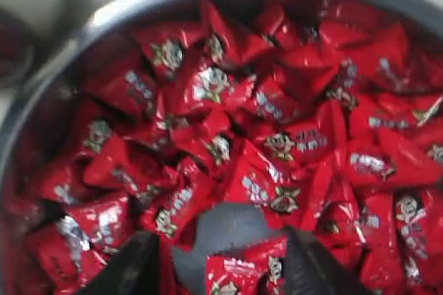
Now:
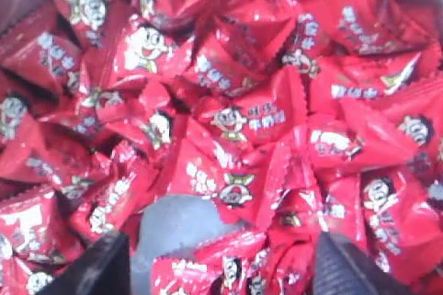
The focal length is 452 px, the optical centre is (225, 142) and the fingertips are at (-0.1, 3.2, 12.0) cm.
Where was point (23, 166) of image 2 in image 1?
[108, 175]
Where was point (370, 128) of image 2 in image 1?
[402, 153]
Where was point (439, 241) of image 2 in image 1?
out of view
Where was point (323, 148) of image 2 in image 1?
[361, 168]
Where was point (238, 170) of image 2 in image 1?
[287, 184]
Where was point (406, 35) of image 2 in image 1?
[433, 80]
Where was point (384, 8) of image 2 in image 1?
[414, 59]
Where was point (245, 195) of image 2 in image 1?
[293, 205]
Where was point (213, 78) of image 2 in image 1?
[269, 110]
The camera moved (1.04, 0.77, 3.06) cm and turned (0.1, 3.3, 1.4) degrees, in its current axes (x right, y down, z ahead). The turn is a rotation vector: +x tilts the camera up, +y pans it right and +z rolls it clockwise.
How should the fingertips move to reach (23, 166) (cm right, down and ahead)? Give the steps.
In image 1: (108, 175)
Lens distortion: small
With the camera's turn undone = (108, 175) rotated by (-0.1, -3.3, -1.4) degrees = (81, 180)
Shift in x = 81 - 23 = 58 px
Pixels from centre = 81 - 225 = -144 px
Depth = (focal length * move right - pixels from centre * move ahead) / shift = (452 * 1.04 - (-144) * 3.06) / 58 = (470.08 - (-440.64)) / 58 = 910.72 / 58 = 15.7 cm
Right of the camera = (x - centre x) * depth / focal length = (23 - 225) * 15.7 / 452 = -7.0 cm
Down from the camera = (y - centre y) * depth / focal length = (166 - 142) * 15.7 / 452 = 0.8 cm
Offset = (right, down, depth) - fingertips = (-7.0, 0.8, 15.7) - (-0.1, 3.2, 12.0) = (-6.9, -2.4, 3.7) cm
Would closing now pinch that exact spot? no
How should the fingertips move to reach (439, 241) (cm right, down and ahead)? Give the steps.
In image 1: out of view, so can't triangulate
Depth ≈ 13.4 cm
Right of the camera = (x - centre x) * depth / focal length = (439 - 225) * 13.4 / 452 = 6.3 cm
Down from the camera = (y - centre y) * depth / focal length = (241 - 142) * 13.4 / 452 = 2.9 cm
Offset = (right, down, depth) - fingertips = (6.3, 2.9, 13.4) - (-0.1, 3.2, 12.0) = (6.4, -0.3, 1.4) cm
Would closing now pinch that exact spot? no
